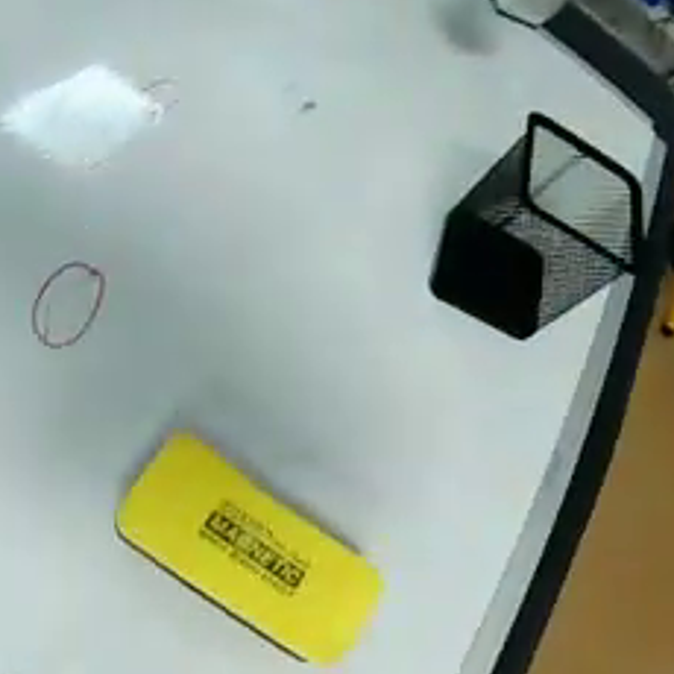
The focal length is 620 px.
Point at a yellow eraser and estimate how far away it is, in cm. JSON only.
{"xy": [194, 511], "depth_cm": 23.5}
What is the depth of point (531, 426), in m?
0.35
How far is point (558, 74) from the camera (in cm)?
49.6
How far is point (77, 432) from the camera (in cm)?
24.8
